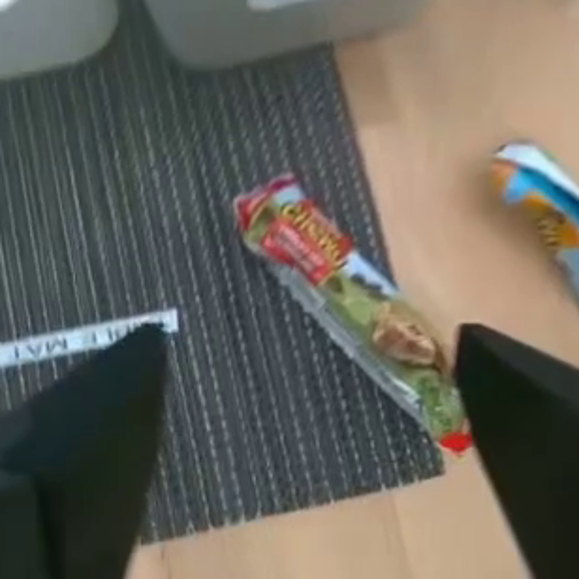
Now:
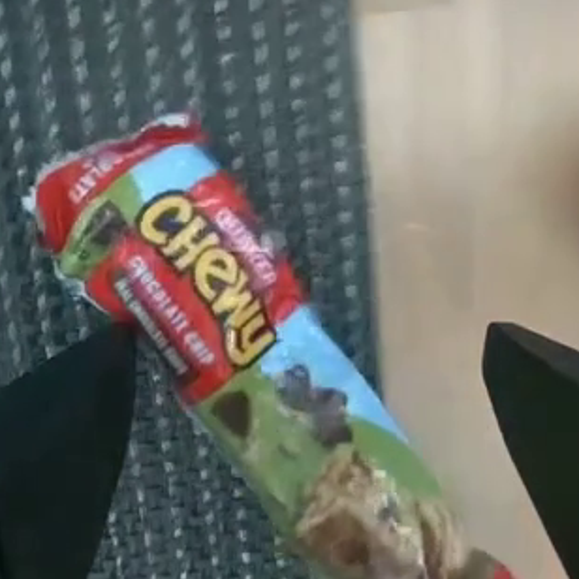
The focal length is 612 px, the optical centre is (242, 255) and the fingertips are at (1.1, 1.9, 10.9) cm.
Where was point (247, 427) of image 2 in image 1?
[342, 291]
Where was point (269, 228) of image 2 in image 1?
[332, 221]
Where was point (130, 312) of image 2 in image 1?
[283, 249]
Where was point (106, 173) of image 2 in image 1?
[260, 199]
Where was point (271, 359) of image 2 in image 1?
[346, 268]
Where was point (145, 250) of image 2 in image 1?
[285, 223]
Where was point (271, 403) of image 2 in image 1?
[351, 283]
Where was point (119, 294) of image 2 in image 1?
[276, 242]
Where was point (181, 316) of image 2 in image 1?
[306, 247]
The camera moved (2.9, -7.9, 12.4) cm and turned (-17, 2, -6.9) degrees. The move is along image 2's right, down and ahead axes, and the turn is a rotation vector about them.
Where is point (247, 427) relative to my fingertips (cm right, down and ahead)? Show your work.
In image 1: (342, 291)
Lens distortion: small
With the camera's turn undone = (342, 291) rotated by (17, -2, 6.9) degrees = (328, 118)
Parallax in y = 118 - 427 = -309 px
Pixels from centre = 118 - 255 = -137 px
Depth = (focal length · move down - pixels from centre · move ahead) / parallax = (612 · (-7.9) - (-137) · 12.4) / (-309) = (-4834.8 - (-1698.8)) / (-309) = -3136 / (-309) = 10.1 cm
Right of the camera = (x - centre x) · depth / focal length = (247 - 242) · 10.1 / 612 = 0.1 cm
Down from the camera = (y - centre y) · depth / focal length = (427 - 255) · 10.1 / 612 = 2.8 cm
Offset = (right, down, depth) - fingertips = (0.1, 2.8, 10.1) - (1.1, 1.9, 10.9) = (-1.0, 0.9, -0.8) cm
Would closing now pinch that exact spot? yes
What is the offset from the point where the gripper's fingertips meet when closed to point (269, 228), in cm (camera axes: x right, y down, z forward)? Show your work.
In image 1: (332, 221)
Lens distortion: small
With the camera's turn undone = (332, 221) rotated by (17, -2, 6.9) degrees = (330, 42)
Parallax in y = 42 - 228 = -186 px
Pixels from centre = 42 - 255 = -213 px
Depth = (focal length · move down - pixels from centre · move ahead) / parallax = (612 · (-7.9) - (-213) · 12.4) / (-186) = (-4834.8 - (-2641.2)) / (-186) = -2193.6 / (-186) = 11.8 cm
Right of the camera = (x - centre x) · depth / focal length = (269 - 242) · 11.8 / 612 = 0.5 cm
Down from the camera = (y - centre y) · depth / focal length = (228 - 255) · 11.8 / 612 = -0.5 cm
Offset = (right, down, depth) - fingertips = (0.5, -0.5, 11.8) - (1.1, 1.9, 10.9) = (-0.6, -2.4, 0.9) cm
Would closing now pinch that exact spot? no
